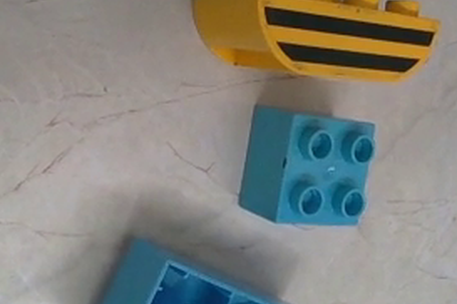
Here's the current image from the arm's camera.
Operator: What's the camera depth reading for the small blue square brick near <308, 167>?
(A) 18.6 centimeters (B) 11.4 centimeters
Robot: (A)
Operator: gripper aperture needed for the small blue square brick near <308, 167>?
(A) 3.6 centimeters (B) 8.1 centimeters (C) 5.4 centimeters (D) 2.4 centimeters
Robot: (A)
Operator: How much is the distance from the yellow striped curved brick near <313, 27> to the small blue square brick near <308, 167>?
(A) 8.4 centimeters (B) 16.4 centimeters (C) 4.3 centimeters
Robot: (C)
